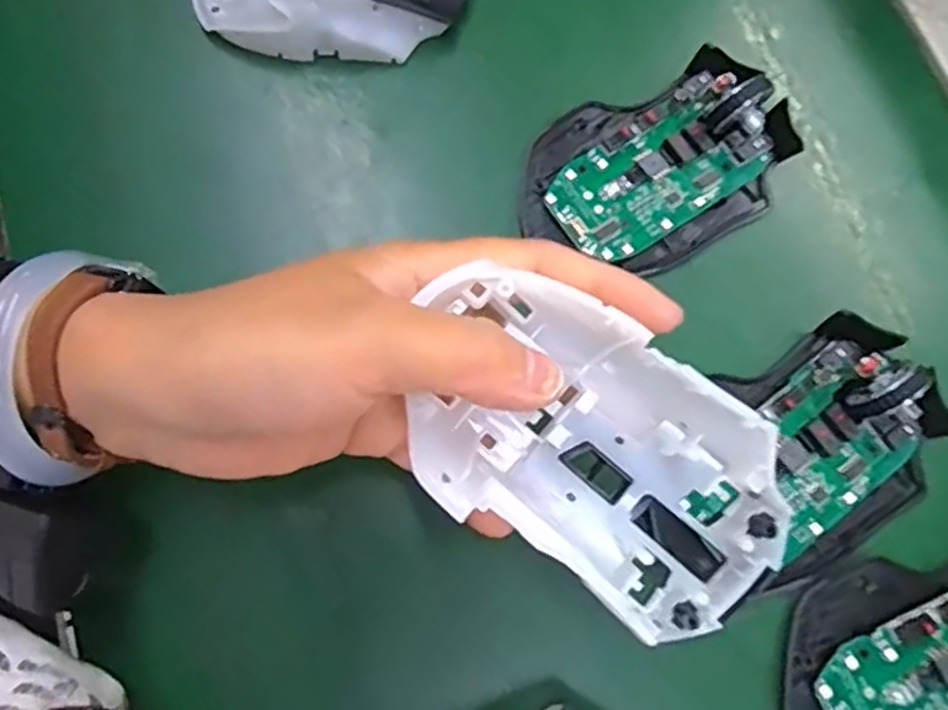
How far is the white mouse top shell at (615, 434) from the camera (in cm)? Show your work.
Edges: (415, 301), (785, 544)
Physical size ≈ 12.0 cm
Size in the image = √((785 - 415)² + (544 - 301)²) = 443 px
Focal length ≈ 740 px
Depth = focal length × physical size / size in the image = 740 × 12.0 / 443 = 20.0 cm
